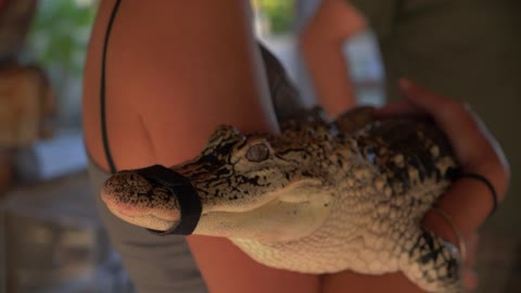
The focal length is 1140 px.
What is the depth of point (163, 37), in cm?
77.1
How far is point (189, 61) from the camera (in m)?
0.77
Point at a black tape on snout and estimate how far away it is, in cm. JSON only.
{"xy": [180, 194], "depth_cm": 67.0}
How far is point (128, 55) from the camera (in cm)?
78.4
